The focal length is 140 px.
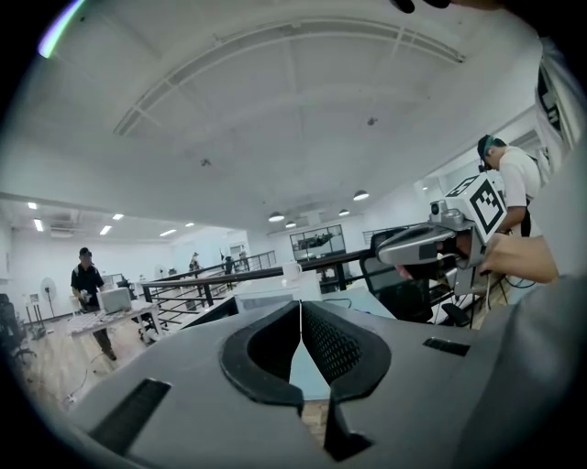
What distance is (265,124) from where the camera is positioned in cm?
208.9

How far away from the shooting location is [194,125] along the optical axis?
1.66m

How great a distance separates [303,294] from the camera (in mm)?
582

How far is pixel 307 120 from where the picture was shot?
84.16 inches

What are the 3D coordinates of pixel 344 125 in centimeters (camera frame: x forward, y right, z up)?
(225.3, 95.4, 211.3)

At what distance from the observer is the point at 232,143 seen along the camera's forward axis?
2277 millimetres

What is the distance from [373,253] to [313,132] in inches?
103.24

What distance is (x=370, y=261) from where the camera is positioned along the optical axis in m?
0.97

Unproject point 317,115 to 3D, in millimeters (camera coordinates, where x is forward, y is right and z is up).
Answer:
(2059, 396, 2126)

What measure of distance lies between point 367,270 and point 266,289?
77.2 cm

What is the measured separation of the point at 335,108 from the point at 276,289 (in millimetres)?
2892

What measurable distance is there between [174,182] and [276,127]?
2.33m

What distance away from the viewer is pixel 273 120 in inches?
80.82

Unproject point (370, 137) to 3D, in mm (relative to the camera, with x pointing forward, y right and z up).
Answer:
(2467, 1616, 2080)

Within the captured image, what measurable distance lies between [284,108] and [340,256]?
248.0 cm

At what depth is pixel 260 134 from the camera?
2.27 metres

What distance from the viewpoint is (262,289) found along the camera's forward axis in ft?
2.14
